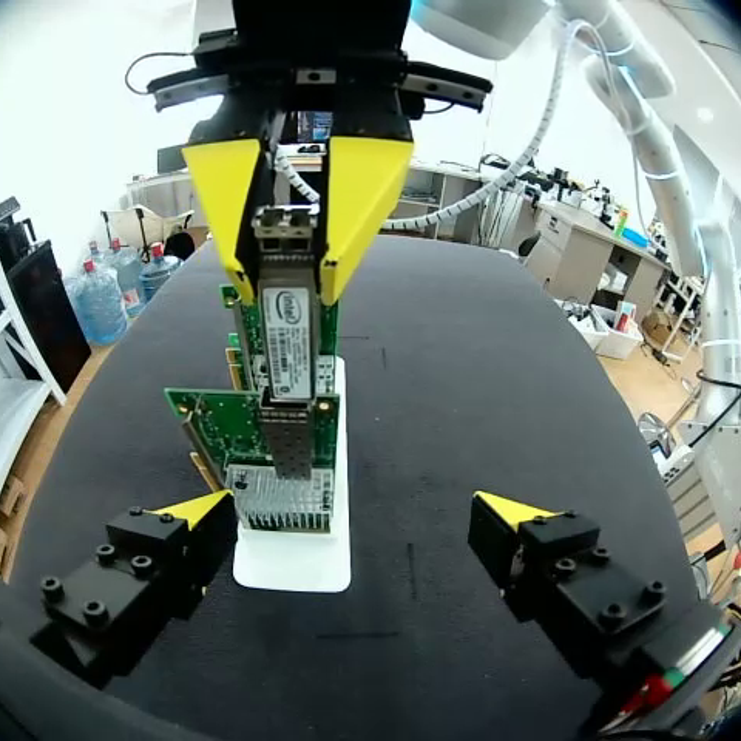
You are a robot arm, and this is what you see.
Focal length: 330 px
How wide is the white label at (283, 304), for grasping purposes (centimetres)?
1.3 cm.
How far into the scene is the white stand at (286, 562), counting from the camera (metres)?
0.192 m.
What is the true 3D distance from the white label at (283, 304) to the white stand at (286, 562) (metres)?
0.183 m.
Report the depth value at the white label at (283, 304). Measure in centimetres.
8.4 cm.
